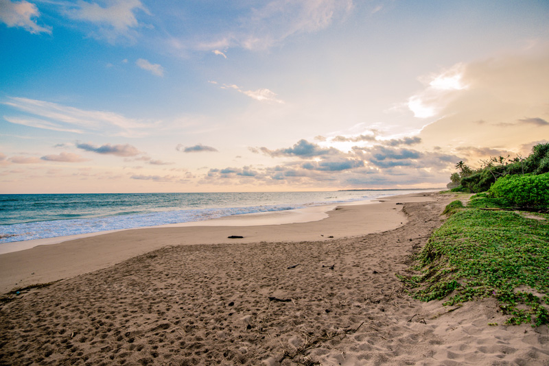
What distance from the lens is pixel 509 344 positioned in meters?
3.31

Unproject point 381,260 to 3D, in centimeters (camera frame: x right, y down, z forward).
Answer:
(391, 284, 843)

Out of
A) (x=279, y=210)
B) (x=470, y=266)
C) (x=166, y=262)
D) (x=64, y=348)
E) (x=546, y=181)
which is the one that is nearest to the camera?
(x=64, y=348)

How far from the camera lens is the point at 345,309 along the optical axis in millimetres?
5258

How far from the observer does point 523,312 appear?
375 centimetres

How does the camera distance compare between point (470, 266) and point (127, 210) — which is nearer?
point (470, 266)

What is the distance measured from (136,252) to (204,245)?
10.8 ft

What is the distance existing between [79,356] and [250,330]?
309cm

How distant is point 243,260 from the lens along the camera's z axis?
971 cm

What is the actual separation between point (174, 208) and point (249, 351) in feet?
139

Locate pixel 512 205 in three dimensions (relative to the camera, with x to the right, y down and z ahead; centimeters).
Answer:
(1512, 146, 1469)

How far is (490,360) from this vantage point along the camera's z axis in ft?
10.2

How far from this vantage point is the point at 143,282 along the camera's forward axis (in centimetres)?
755

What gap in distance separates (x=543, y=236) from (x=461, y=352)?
6.93 m

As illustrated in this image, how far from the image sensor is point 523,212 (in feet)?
40.3

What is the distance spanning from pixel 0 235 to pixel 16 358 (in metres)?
20.4

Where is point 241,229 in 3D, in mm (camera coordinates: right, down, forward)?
(-2527, 3644, 17953)

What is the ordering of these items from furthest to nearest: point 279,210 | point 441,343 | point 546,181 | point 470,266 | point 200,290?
point 279,210, point 546,181, point 200,290, point 470,266, point 441,343

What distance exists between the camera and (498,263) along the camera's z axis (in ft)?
17.7

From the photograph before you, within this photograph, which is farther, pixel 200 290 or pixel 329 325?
pixel 200 290

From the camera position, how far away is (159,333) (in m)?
4.76

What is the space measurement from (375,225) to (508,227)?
9.04m

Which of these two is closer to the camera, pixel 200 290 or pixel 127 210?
pixel 200 290
